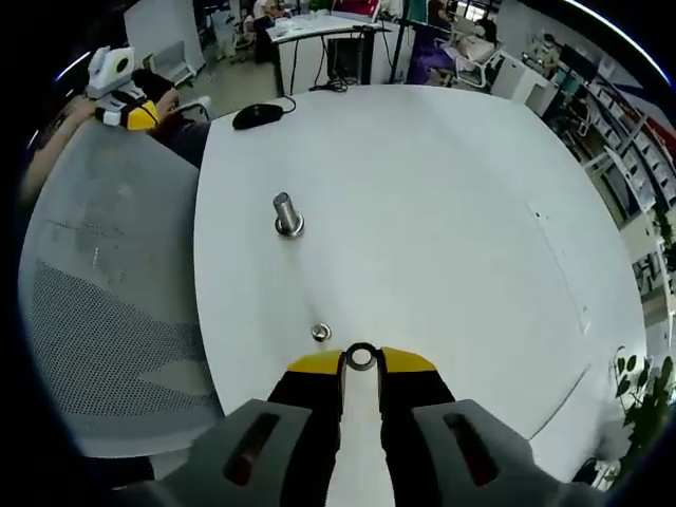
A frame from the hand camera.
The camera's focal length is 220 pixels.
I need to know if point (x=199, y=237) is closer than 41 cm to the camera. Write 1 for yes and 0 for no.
1

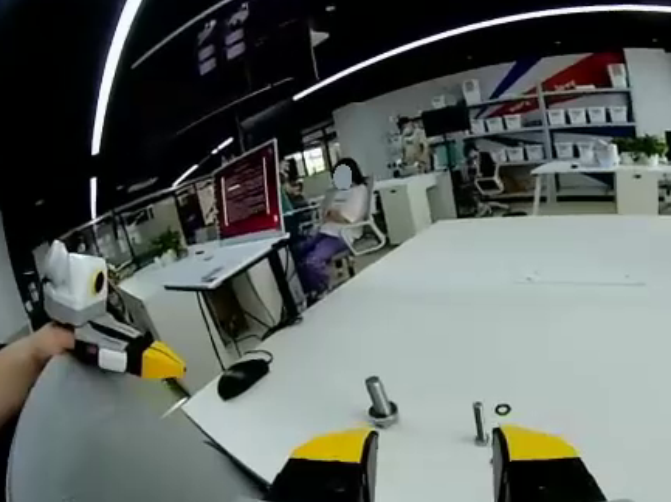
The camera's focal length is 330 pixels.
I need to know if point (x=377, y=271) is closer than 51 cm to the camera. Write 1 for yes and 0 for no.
0

